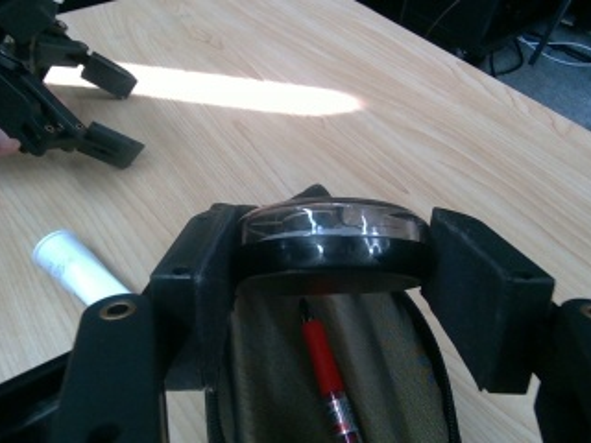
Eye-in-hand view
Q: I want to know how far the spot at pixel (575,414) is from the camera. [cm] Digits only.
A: 6.2
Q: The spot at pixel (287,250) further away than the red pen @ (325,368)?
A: No
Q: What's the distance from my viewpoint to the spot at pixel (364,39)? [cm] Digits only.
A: 43.3
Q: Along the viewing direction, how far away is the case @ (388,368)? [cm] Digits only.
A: 20.8
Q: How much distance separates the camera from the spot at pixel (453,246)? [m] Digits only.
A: 0.087
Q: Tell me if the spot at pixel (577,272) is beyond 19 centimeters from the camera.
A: Yes
